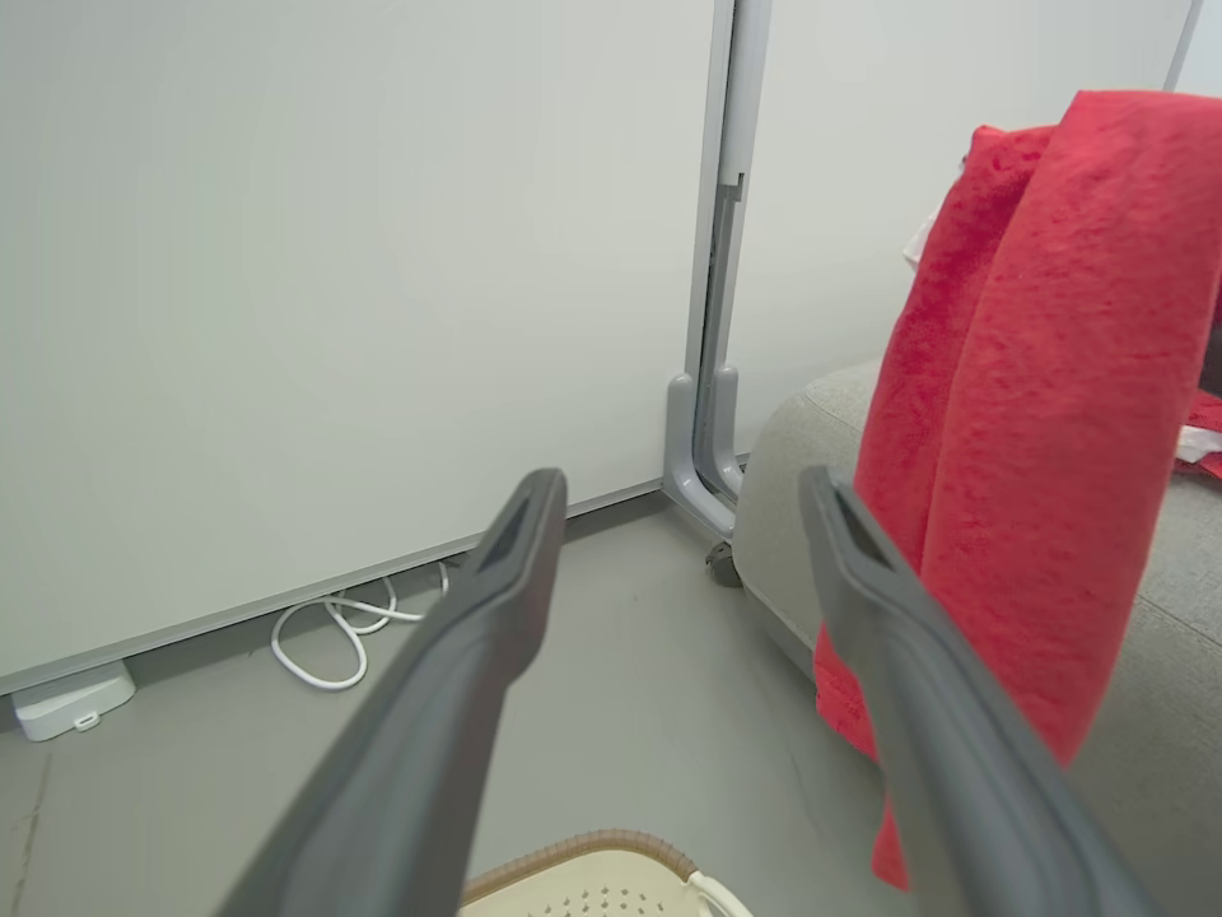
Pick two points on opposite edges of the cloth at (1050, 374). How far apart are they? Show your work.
Actual size ≈ 9.5 cm
Endpoints: (906, 304), (1177, 437)
Size in the image = √((1177 − 906)² + (437 − 304)²) = 302 px
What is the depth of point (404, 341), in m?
0.613
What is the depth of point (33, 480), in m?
0.481
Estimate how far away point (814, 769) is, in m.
0.608
